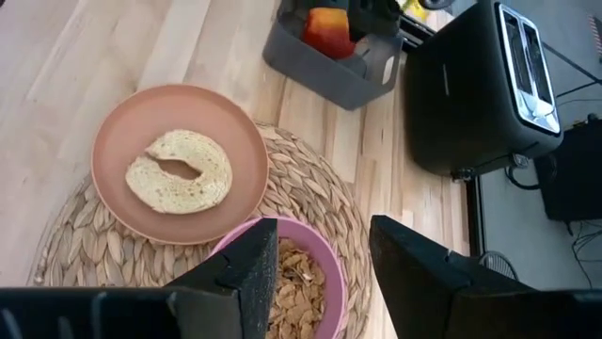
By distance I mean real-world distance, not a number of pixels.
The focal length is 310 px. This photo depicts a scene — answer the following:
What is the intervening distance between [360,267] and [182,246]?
9.37 inches

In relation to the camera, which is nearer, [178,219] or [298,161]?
[178,219]

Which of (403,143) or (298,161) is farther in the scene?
(403,143)

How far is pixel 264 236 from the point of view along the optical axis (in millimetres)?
85

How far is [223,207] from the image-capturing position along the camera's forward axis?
359 millimetres

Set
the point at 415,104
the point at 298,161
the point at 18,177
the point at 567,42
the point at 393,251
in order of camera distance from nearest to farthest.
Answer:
the point at 393,251 < the point at 18,177 < the point at 298,161 < the point at 415,104 < the point at 567,42

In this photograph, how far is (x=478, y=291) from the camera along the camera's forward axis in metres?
0.06

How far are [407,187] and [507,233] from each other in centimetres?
182.4

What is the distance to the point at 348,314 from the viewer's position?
0.40m

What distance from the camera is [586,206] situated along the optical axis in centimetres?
195.4

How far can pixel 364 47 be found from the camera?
0.53 metres

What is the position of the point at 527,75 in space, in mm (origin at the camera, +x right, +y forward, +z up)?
(324, 429, 137)

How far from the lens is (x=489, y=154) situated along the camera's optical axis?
0.44 metres

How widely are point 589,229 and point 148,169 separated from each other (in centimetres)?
312.3

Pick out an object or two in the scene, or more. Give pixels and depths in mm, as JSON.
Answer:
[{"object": "pink bowl", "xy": [296, 282], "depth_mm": 320}, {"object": "brownish-pink plate", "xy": [180, 229], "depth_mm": 333}]

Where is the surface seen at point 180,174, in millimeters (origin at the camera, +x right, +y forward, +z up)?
(-130, 336, -3)

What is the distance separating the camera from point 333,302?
324 mm

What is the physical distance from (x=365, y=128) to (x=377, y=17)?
0.21 m
